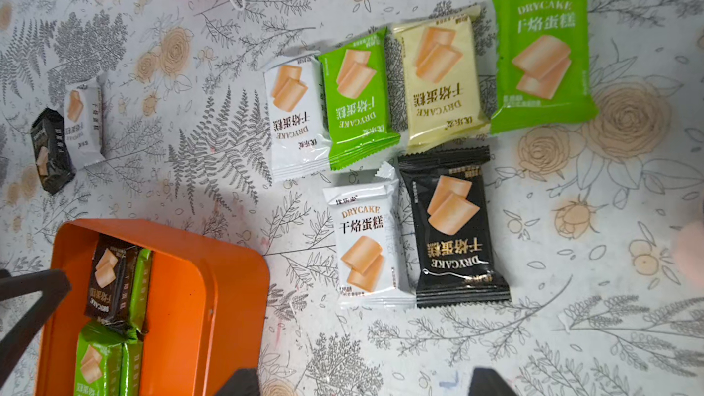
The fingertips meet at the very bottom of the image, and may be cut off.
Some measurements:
closer to fingertips, the black packet at (459, 278) vs the orange storage box at (208, 276)	the black packet
the white packet at (294, 79) offset from fingertips	left: 53 millimeters; up: 50 millimeters; forward: 191 millimeters
